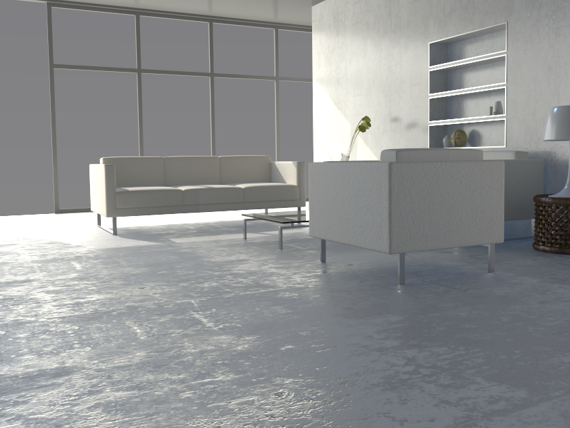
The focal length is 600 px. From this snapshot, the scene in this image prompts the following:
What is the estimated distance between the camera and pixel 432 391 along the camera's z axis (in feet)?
5.20

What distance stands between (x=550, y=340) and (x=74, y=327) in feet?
5.54

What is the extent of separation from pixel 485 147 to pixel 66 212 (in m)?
4.91

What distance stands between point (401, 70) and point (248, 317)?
13.7ft

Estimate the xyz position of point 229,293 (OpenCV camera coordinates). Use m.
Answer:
(-0.26, 0.37, 2.78)

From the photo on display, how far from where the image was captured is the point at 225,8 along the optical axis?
7.43 meters

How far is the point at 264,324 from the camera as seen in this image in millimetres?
2246

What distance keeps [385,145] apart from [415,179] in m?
3.37

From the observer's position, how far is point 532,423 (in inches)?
54.5

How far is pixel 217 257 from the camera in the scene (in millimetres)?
3828

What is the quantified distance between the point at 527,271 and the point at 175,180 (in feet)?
11.8

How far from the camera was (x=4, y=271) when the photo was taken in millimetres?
3443

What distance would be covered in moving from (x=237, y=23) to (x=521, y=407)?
7.34m

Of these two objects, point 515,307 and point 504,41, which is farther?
point 504,41

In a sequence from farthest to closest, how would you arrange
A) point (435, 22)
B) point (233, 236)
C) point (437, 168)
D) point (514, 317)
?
point (435, 22) → point (233, 236) → point (437, 168) → point (514, 317)

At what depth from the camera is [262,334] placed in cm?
213

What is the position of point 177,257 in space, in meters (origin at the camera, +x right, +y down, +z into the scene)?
(-0.68, 0.28, 3.83)

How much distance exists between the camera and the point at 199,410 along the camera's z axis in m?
1.49

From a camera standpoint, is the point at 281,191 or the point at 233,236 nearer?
the point at 233,236

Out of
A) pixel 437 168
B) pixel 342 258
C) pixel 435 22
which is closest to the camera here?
pixel 437 168

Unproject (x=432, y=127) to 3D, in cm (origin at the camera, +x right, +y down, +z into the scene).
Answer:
(138, -81, 557)

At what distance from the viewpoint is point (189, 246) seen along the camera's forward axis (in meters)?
4.33

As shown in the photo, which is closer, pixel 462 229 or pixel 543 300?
pixel 543 300
